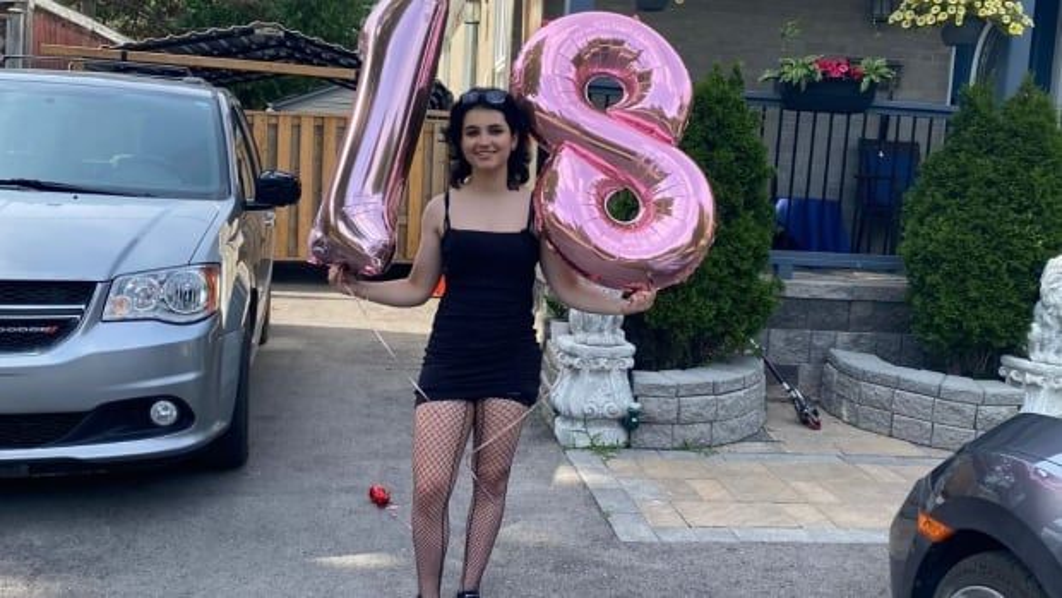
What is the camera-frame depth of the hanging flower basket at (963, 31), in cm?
786.3
